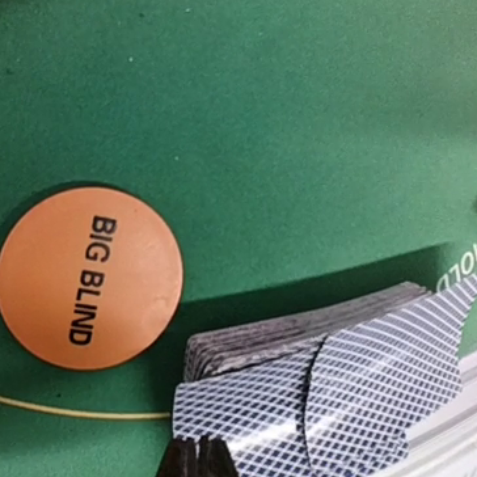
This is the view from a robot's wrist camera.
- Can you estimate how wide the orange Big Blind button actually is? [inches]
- about 1.9 inches
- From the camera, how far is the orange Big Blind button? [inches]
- about 4.3 inches
